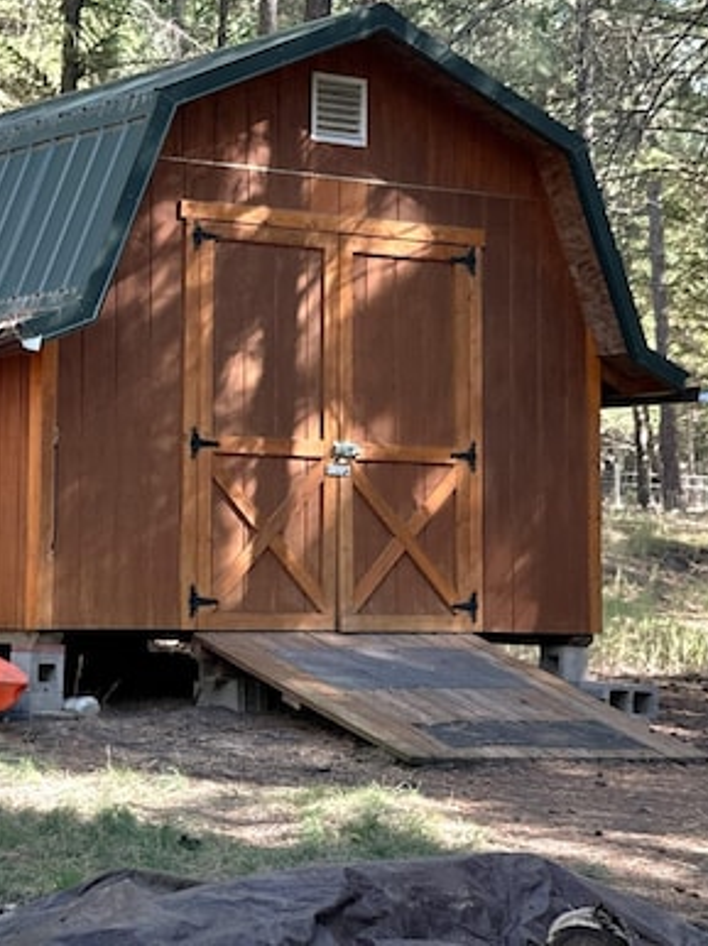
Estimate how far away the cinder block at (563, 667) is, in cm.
1278.9
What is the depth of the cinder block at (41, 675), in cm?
1094.5
